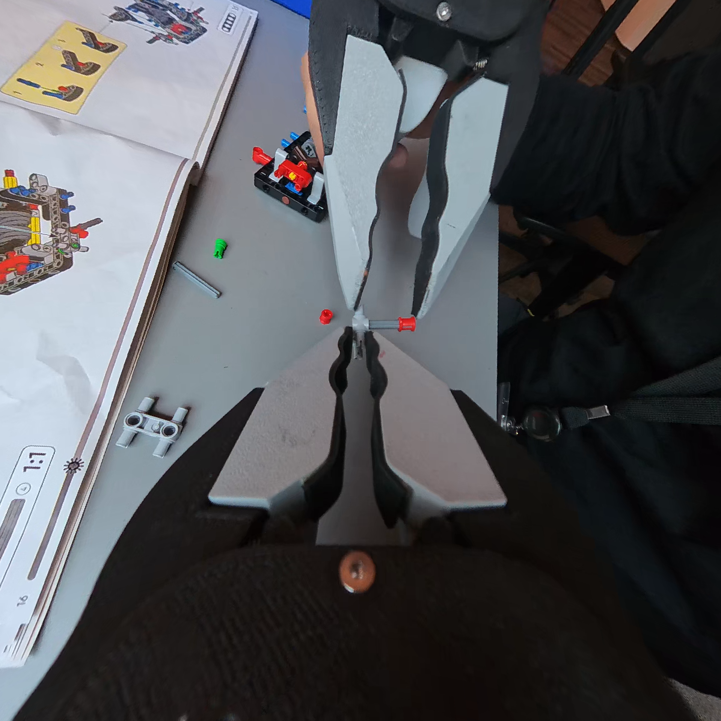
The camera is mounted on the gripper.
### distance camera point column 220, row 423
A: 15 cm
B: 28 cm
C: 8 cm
C

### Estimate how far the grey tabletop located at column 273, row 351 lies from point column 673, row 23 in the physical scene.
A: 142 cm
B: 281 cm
A

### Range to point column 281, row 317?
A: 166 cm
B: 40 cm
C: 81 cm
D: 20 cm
D

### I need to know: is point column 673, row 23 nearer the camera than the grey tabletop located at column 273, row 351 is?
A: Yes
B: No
B

